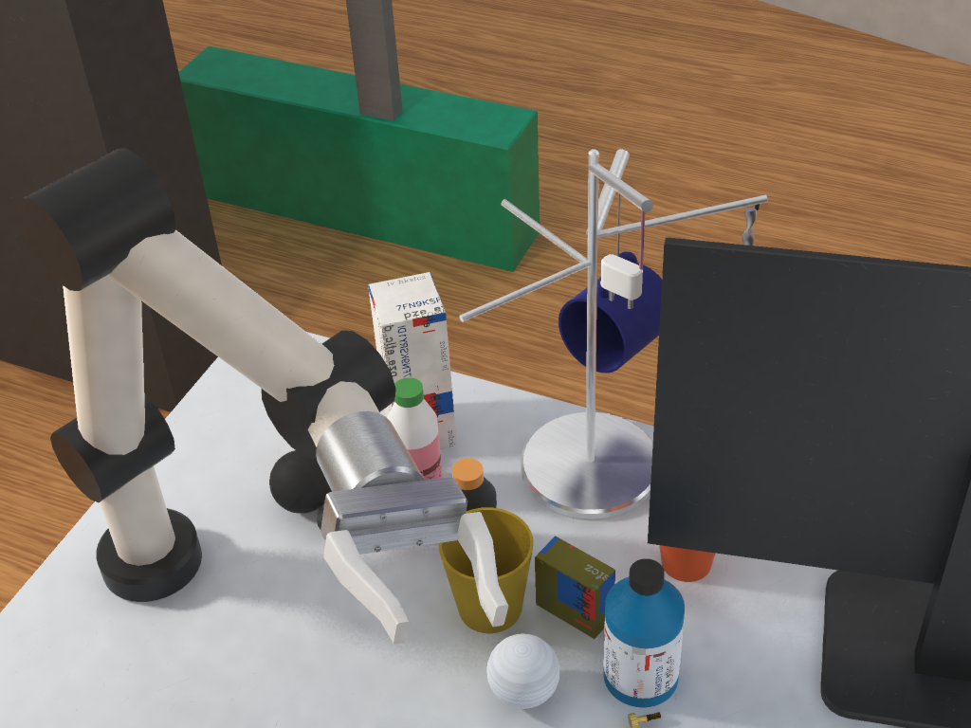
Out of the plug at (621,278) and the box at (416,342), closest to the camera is the plug.
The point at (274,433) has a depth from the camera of 60.2 in.
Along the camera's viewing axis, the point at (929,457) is 43.4 in out.
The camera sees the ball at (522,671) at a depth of 47.6 in.
